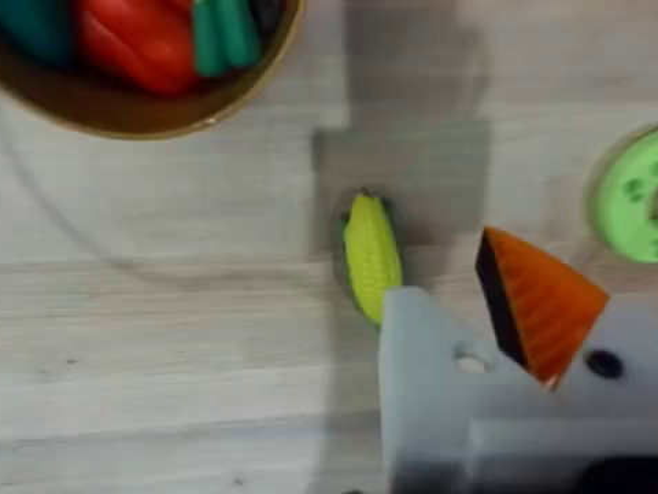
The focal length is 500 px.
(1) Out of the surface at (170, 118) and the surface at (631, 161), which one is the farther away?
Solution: surface at (631, 161)
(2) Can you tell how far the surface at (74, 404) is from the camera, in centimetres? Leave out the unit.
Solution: 34.4
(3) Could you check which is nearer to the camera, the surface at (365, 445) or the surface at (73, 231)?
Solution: surface at (73, 231)
